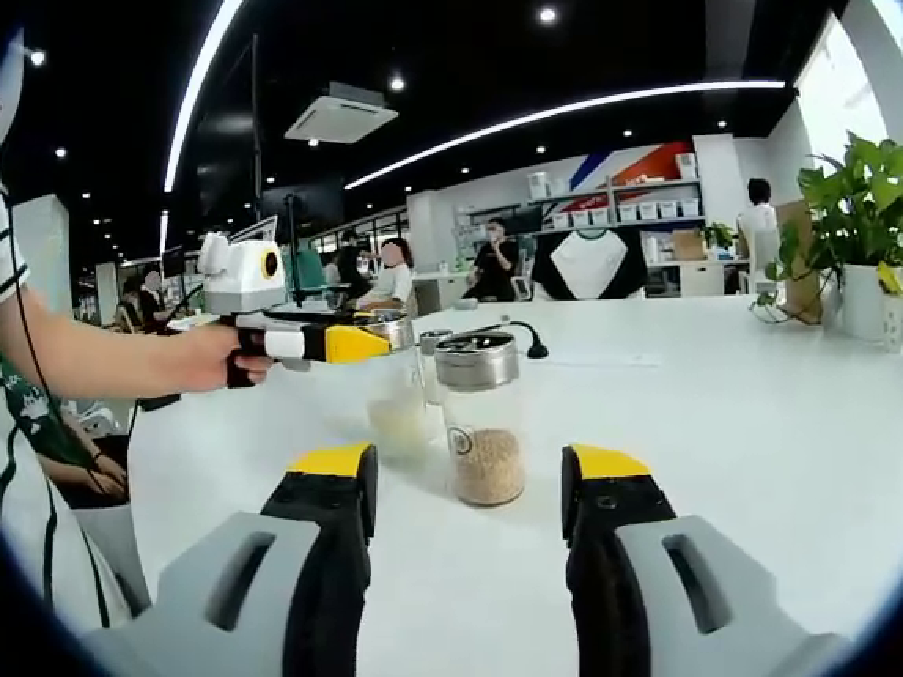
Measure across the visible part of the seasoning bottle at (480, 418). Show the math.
Physical size ≈ 4.8 cm
Edges: (445, 424), (519, 413)
Size in pixels = √((519 - 445)² + (424 - 413)²) = 75 px
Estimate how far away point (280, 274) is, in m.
0.280
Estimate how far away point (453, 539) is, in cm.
17.4
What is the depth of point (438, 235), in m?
5.781
